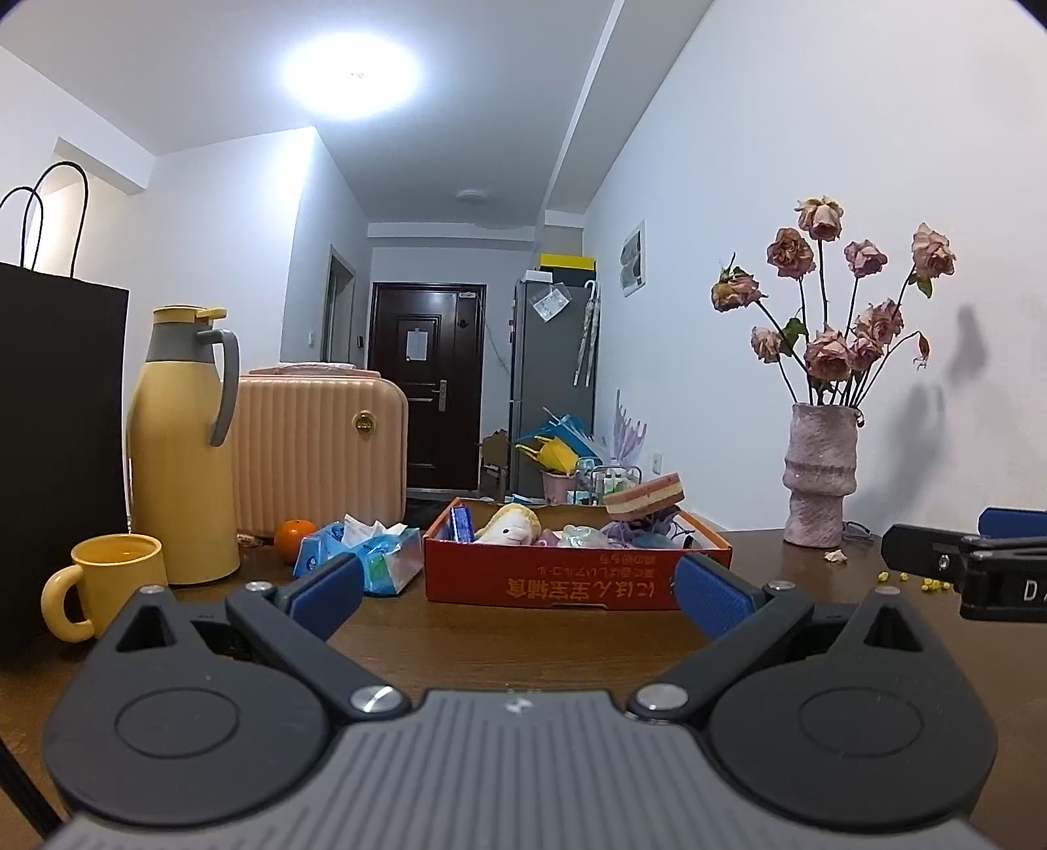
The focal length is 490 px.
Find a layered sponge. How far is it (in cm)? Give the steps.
Location: (645, 499)
Edges: (607, 512), (682, 487)
Size in pixels = √((682 − 607)² + (512 − 487)²) = 79 px
Actual size ≈ 8.9 cm
Distance = focal length × actual size / size in pixels = 490 × 8.9 / 79 = 55.2 cm
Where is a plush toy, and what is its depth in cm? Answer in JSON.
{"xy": [514, 525], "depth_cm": 53.4}
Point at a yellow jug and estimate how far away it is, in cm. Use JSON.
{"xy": [184, 452], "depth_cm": 43.0}
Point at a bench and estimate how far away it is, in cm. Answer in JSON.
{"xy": [524, 645], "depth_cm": 40.8}
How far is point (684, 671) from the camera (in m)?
0.065
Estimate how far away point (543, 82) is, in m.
2.150
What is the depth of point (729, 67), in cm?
122.1
